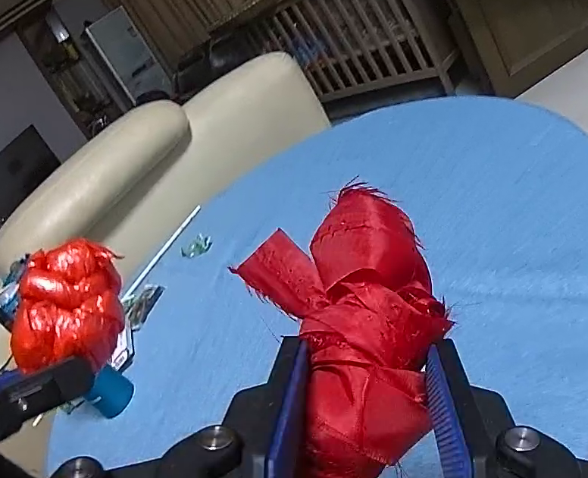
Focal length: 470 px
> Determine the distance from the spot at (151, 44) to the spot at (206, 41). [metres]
I'd say 0.939m.
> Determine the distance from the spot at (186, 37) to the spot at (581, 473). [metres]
I'd say 4.355m.
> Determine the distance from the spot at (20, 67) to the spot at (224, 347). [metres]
I'd say 4.412m.
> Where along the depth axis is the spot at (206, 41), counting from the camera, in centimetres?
365.3cm from the camera.
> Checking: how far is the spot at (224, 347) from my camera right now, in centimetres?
I'd estimate 54.7cm.
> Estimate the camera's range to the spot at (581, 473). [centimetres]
Estimated at 6.3cm.
